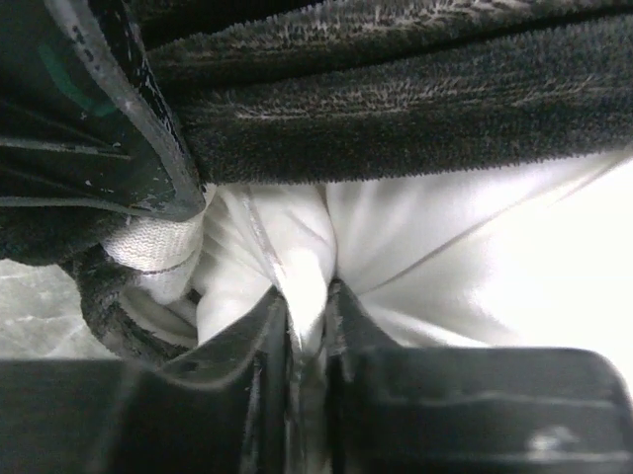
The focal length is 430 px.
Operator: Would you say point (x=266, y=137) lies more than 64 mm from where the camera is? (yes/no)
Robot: Yes.
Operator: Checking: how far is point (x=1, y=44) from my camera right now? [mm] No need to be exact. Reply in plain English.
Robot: Roughly 65 mm from the viewpoint.
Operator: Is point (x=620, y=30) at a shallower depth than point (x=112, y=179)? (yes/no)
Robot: Yes.
